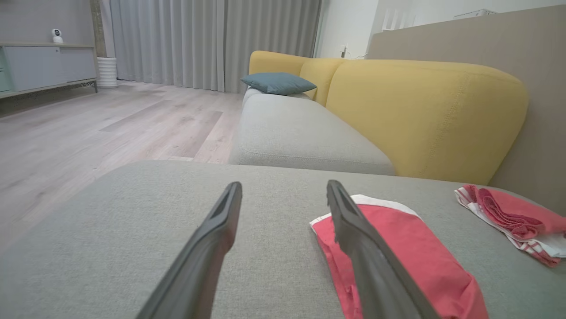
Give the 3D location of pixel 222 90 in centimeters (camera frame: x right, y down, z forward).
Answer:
(-99.8, -130.2, 355.2)

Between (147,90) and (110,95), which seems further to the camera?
(147,90)

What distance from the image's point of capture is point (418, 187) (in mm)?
491

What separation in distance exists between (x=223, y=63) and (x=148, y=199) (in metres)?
3.591

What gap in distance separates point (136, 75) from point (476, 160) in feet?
13.862

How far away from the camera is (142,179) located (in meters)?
0.388

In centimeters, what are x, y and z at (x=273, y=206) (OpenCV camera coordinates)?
(-1.5, 6.0, 34.7)

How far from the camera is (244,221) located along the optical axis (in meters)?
0.307

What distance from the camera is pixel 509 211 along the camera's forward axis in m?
0.358

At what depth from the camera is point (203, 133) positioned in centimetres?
169.3

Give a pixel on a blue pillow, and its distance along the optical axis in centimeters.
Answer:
[278,83], 167.3 centimeters

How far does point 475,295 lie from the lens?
8.07 inches

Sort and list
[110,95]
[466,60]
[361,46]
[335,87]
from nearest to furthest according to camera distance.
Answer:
[466,60], [335,87], [361,46], [110,95]

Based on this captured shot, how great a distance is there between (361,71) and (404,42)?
422 mm

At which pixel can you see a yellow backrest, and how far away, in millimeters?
[424, 115], 679 millimeters

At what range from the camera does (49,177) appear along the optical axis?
36.41 inches

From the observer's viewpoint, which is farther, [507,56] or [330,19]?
[330,19]

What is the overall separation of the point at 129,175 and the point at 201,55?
3.553m

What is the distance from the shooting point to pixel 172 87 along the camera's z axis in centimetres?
329.6
